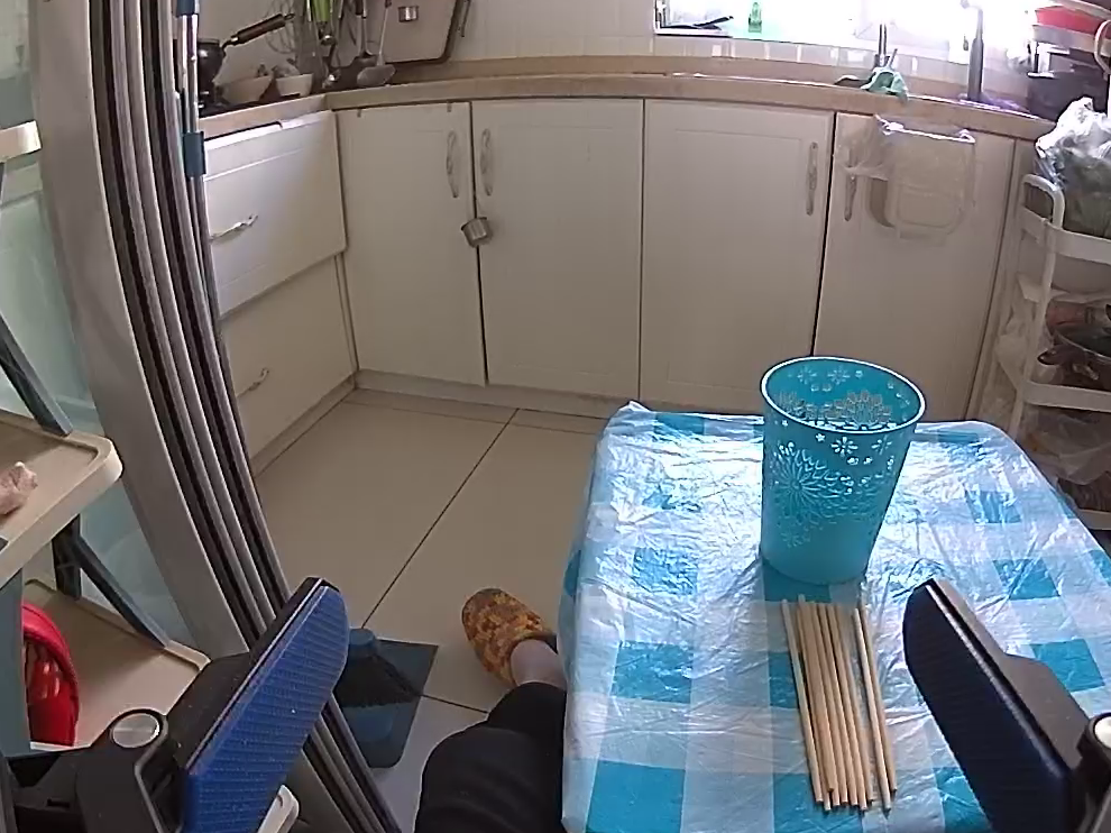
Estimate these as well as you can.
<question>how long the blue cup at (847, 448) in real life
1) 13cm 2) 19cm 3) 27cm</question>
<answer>2</answer>
